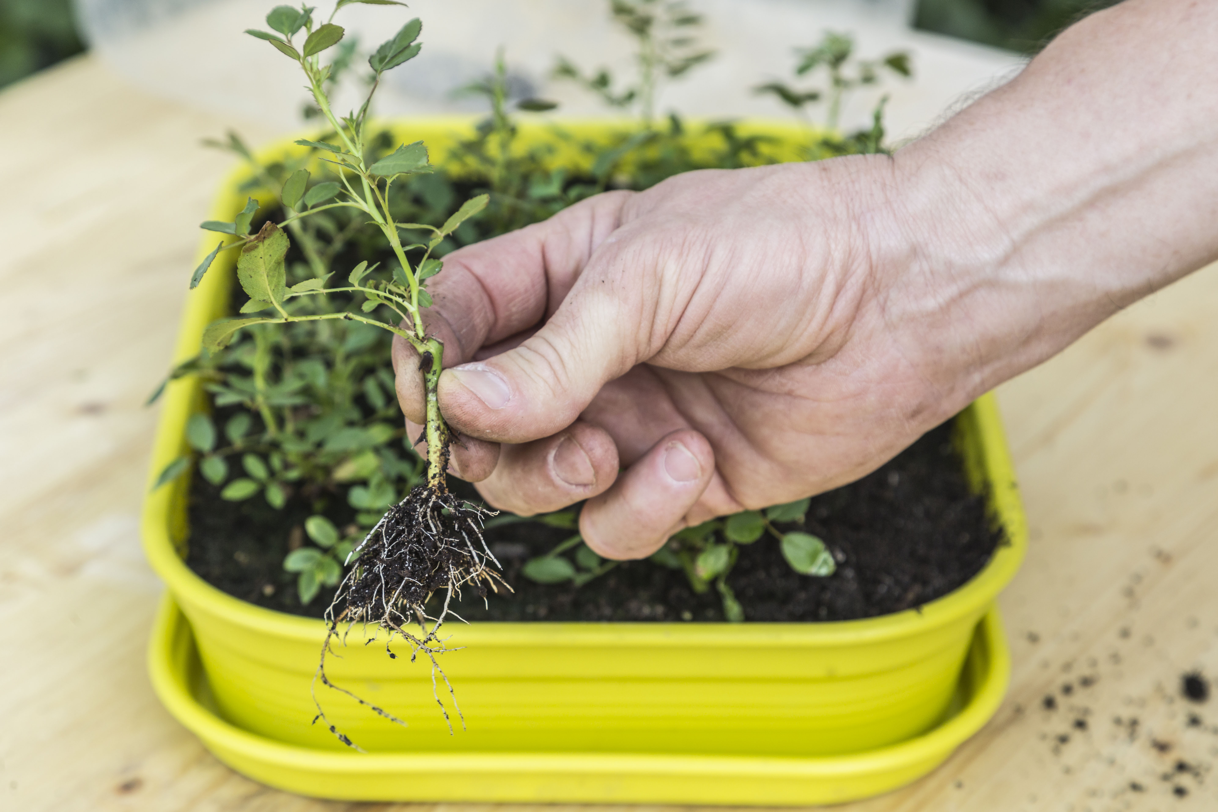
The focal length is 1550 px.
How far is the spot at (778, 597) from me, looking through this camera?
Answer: 48.8 cm
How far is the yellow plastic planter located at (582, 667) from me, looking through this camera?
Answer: 45.3 cm
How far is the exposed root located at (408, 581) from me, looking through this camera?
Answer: 42.1 cm
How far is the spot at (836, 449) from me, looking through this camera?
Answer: 48.7 cm
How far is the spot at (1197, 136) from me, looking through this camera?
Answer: 44.5 cm
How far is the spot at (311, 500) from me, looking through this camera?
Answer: 51.9 cm
